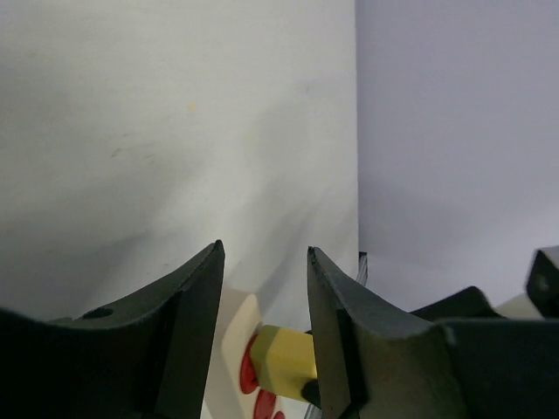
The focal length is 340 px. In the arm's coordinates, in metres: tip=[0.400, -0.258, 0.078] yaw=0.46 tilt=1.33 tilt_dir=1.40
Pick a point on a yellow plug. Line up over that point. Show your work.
Yellow plug: at (284, 358)
Going straight down, the gripper lands at: (150, 245)
Offset right in the image ≈ 0.060 m
Offset up in the image ≈ -0.071 m
Image right, in the arm's axes = (cos(yaw), sin(yaw)) = (cos(0.46), sin(0.46)) = (0.896, 0.444)
Image up, in the arm's axes = (-sin(yaw), cos(yaw)) = (-0.444, 0.896)
Move = offset right · image right + offset up · image up = 0.060 · (0.896, 0.444) + (-0.071) · (-0.444, 0.896) = (0.085, -0.037) m
Goal = tip + move = (0.400, -0.258) + (0.085, -0.037) = (0.485, -0.295) m
Length of the move = √(0.085² + (-0.037)²) = 0.093 m
Already lined up (within 0.02 m)? 0.093 ≥ 0.02, so no
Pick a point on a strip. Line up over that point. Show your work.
Strip: at (234, 326)
Going straight down, the gripper lands at: (150, 245)
Offset right in the image ≈ 0.041 m
Offset up in the image ≈ -0.049 m
Image right, in the arm's axes = (cos(yaw), sin(yaw)) = (cos(0.46), sin(0.46)) = (0.896, 0.444)
Image up, in the arm's axes = (-sin(yaw), cos(yaw)) = (-0.444, 0.896)
Move = offset right · image right + offset up · image up = 0.041 · (0.896, 0.444) + (-0.049) · (-0.444, 0.896) = (0.058, -0.026) m
Goal = tip + move = (0.400, -0.258) + (0.058, -0.026) = (0.458, -0.284) m
Length of the move = √(0.058² + (-0.026)²) = 0.064 m
Already lined up (within 0.02 m)? 0.064 ≥ 0.02, so no
